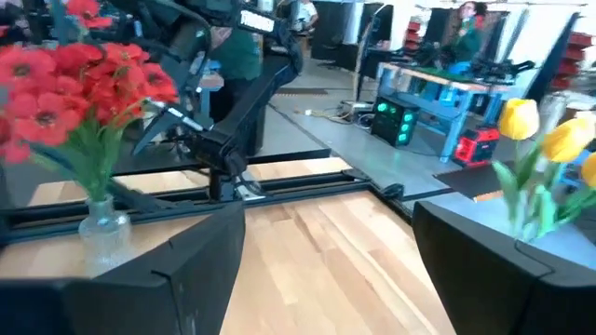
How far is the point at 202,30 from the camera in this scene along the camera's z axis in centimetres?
42.1

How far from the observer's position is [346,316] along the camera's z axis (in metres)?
0.431

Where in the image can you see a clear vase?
[103, 228]

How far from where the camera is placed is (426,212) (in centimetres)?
9.5

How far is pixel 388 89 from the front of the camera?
3634 millimetres

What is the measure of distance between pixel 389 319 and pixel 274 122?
331.5cm

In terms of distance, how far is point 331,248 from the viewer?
559 mm

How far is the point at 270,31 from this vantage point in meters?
0.579

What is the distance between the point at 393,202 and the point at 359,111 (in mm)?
3551

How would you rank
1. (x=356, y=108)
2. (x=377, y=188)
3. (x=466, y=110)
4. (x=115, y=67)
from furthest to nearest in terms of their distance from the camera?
(x=356, y=108)
(x=466, y=110)
(x=377, y=188)
(x=115, y=67)

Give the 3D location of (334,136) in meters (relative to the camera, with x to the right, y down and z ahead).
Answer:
(0.451, -0.338, 3.505)

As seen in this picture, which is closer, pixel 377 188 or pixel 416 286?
pixel 416 286

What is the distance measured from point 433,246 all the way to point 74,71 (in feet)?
1.117

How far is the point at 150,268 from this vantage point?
6.1 cm

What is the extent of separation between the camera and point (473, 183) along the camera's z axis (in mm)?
2812

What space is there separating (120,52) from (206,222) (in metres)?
0.300

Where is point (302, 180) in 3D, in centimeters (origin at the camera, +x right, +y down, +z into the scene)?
(1.5, 3.6, 74.6)

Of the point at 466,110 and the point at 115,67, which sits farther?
the point at 466,110
